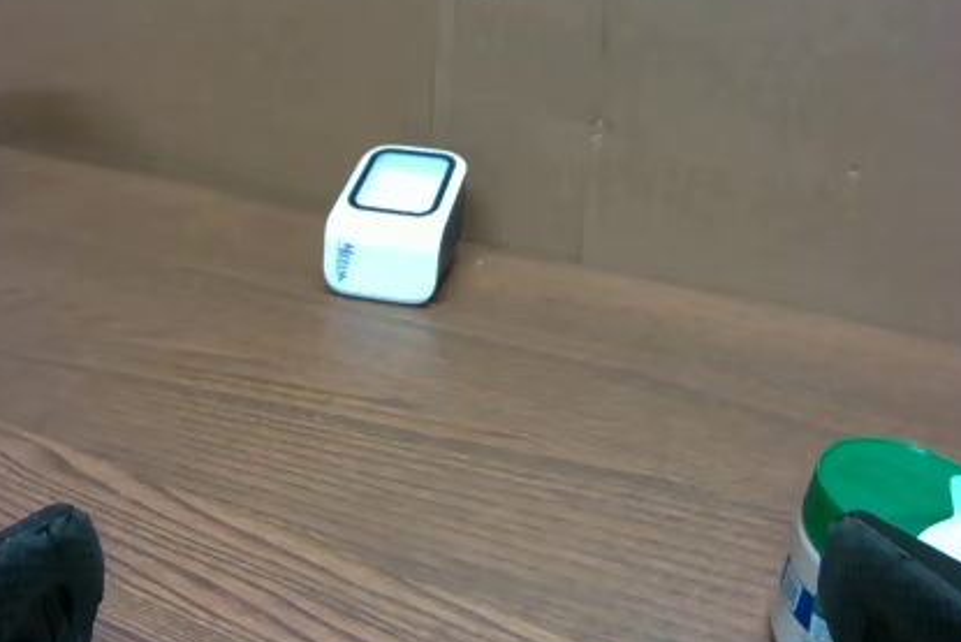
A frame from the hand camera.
Is 0.4 m more than the distance from the fingertips to the green lid at (881, 478)? yes
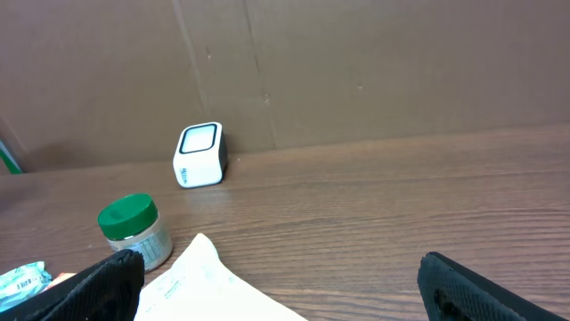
Is 1 m more than the distance from the fingertips to the teal packet? yes
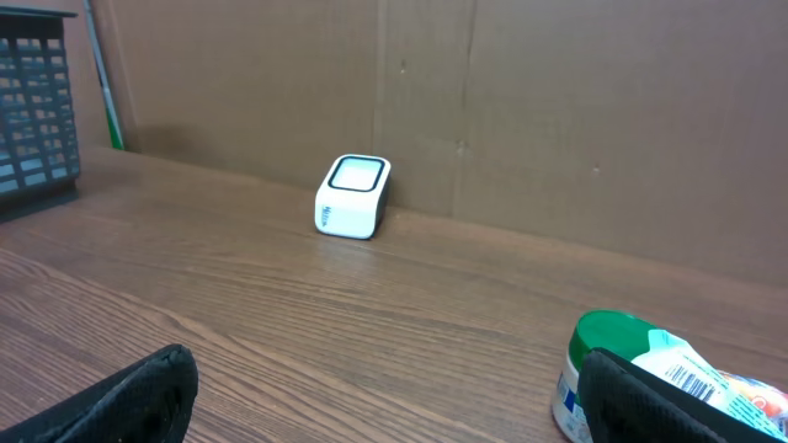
Is 0.1 m more than the distance from the fingertips to the green lid at (611, 330)? no
